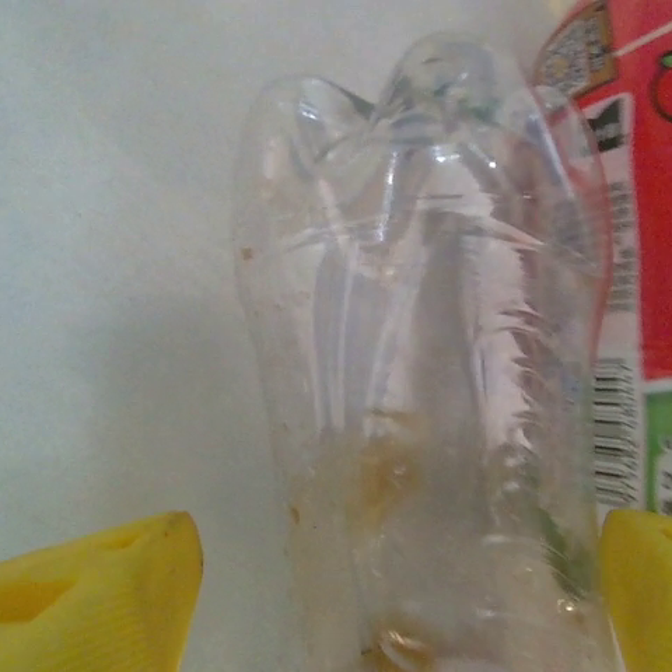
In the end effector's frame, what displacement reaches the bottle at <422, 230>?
Right 4 millimetres; up 44 millimetres; forward 36 millimetres.
